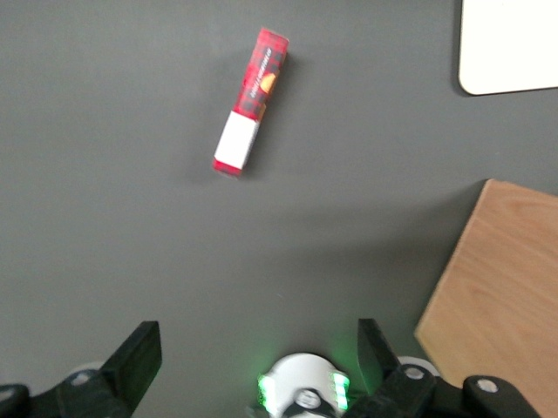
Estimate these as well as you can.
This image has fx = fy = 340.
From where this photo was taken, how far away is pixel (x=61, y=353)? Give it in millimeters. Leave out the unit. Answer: 727
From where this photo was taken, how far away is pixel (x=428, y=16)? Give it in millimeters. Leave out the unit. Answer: 546
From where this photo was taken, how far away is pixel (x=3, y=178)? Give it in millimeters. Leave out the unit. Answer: 615
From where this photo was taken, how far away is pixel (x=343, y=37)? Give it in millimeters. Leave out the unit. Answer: 554
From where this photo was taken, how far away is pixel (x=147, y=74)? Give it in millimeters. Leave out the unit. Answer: 566
